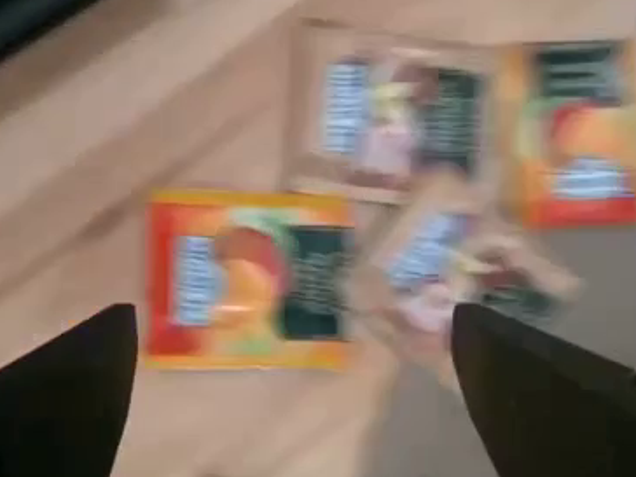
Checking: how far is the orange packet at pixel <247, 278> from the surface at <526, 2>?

6.2 inches

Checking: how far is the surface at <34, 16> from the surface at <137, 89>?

1.6 inches

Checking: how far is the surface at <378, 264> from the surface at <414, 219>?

0.9 inches

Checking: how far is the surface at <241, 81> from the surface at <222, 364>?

4.1 inches

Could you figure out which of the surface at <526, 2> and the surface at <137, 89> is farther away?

the surface at <526, 2>

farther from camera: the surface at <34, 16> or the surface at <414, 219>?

the surface at <414, 219>

